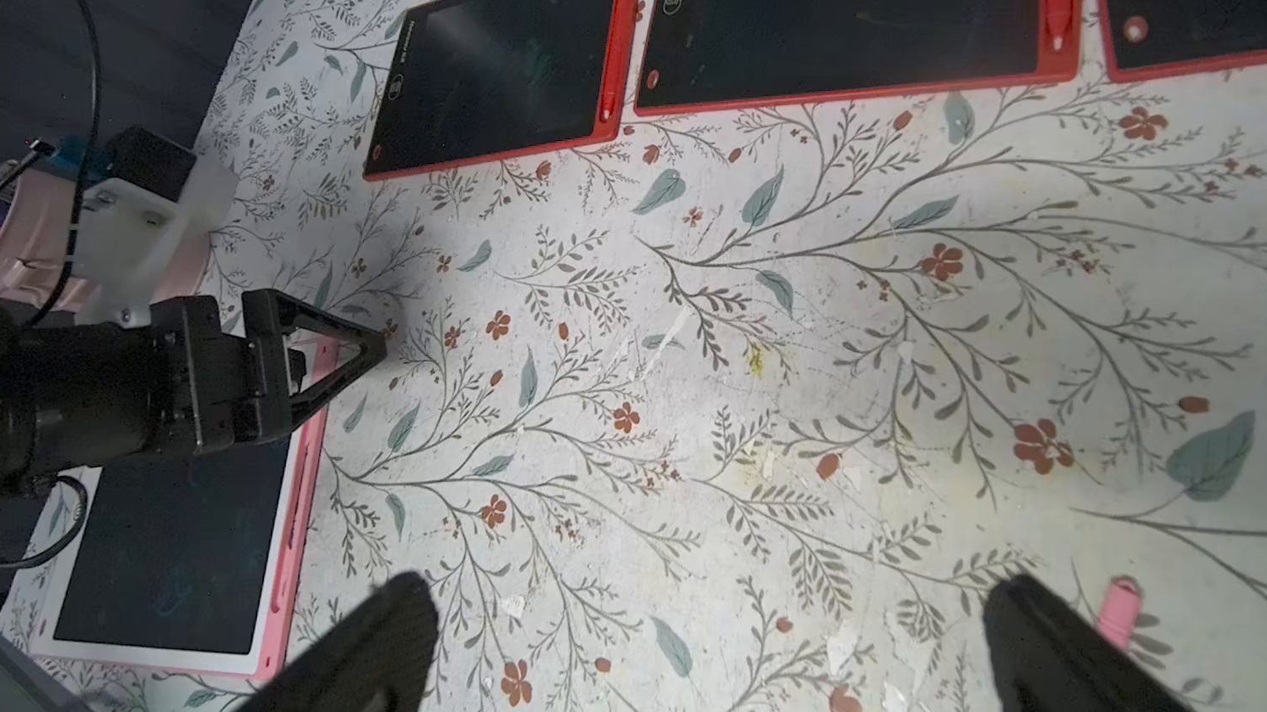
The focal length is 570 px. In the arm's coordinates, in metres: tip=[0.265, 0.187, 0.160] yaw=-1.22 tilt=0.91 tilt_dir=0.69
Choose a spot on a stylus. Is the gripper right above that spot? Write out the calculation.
Stylus: at (1118, 612)
Spot straight below the gripper: (873, 561)
Offset right in the image ≈ 0.079 m
Offset up in the image ≈ -0.012 m
Image right, in the arm's axes = (cos(yaw), sin(yaw)) = (cos(-1.22), sin(-1.22)) = (0.344, -0.939)
Image up, in the arm's axes = (-sin(yaw), cos(yaw)) = (0.939, 0.344)
Move = offset right × image right + offset up × image up = 0.079 × (0.344, -0.939) + (-0.012) × (0.939, 0.344) = (0.016, -0.078) m
New position = tip + move = (0.265, 0.187) + (0.016, -0.078) = (0.281, 0.109) m
Distance to move = √(0.016² + (-0.078)²) = 0.080 m
Lined up (within 0.02 m)? 0.080 ≥ 0.02, so no
